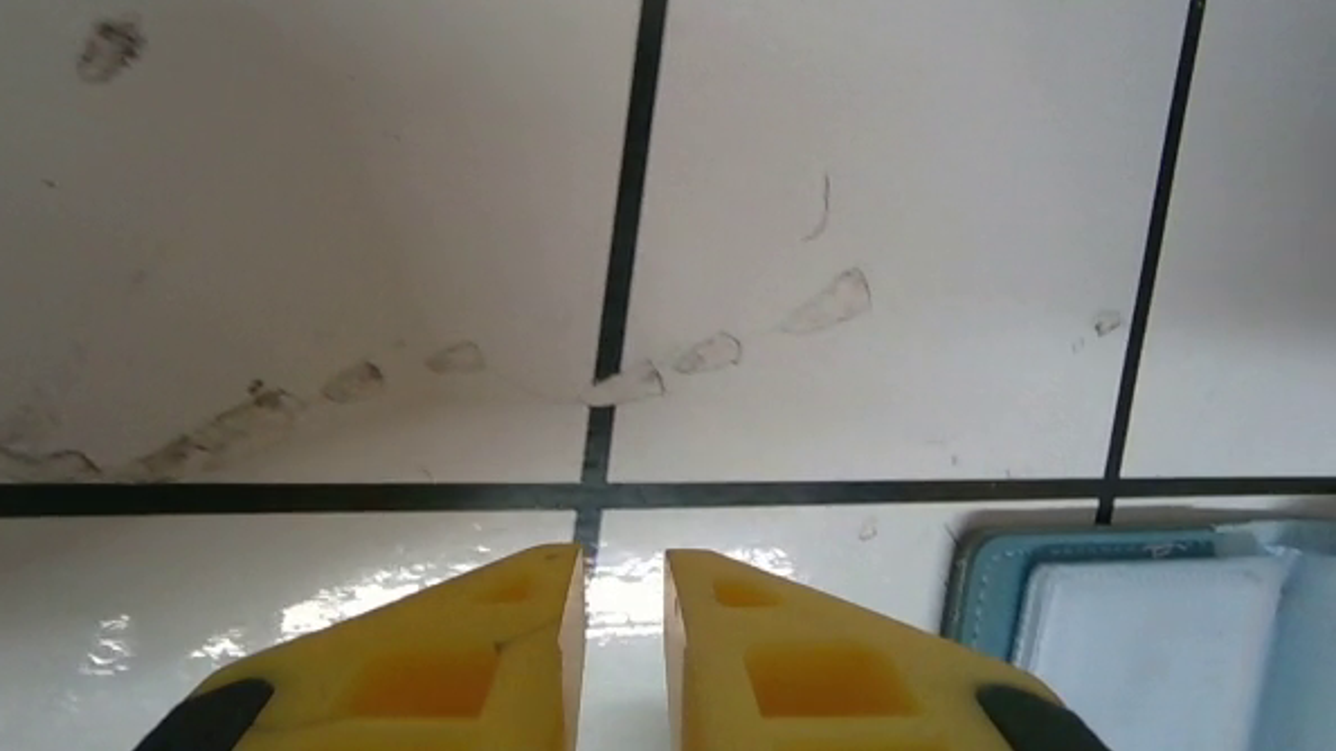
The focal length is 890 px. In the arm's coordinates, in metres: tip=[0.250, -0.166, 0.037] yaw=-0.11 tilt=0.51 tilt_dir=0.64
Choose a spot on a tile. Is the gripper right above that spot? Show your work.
Tile: at (918, 70)
Where the gripper would land: (540, 493)
Gap right in the image ~ 0.059 m
Gap up in the image ~ 0.059 m
Image right, in the arm's axes = (cos(yaw), sin(yaw)) = (cos(-0.11), sin(-0.11)) = (0.994, -0.110)
Image up, in the arm's axes = (-sin(yaw), cos(yaw)) = (0.110, 0.994)
Move = gap right * image right + gap up * image up = 0.059 * (0.994, -0.110) + 0.059 * (0.110, 0.994) = (0.065, 0.052) m
New position = tip + move = (0.250, -0.166) + (0.065, 0.052) = (0.315, -0.114) m
Length of the move = sqrt(0.065**2 + 0.052**2) = 0.083 m
Lined up (within 0.02 m)? 0.083 >= 0.02, so no
